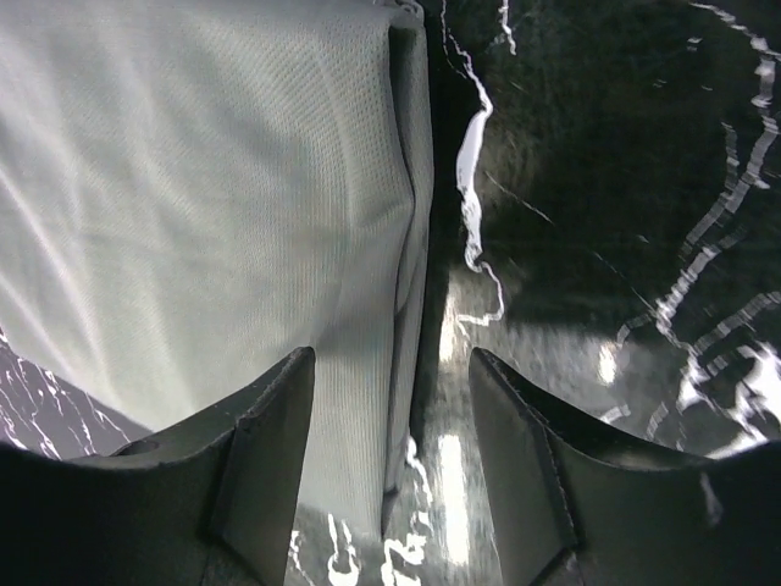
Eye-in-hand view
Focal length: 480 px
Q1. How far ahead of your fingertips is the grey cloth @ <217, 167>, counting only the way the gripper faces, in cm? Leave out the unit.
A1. 5.0

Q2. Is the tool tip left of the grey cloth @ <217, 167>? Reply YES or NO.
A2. NO

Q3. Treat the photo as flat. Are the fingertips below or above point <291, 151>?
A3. below

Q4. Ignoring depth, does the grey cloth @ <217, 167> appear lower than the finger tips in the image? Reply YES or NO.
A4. NO

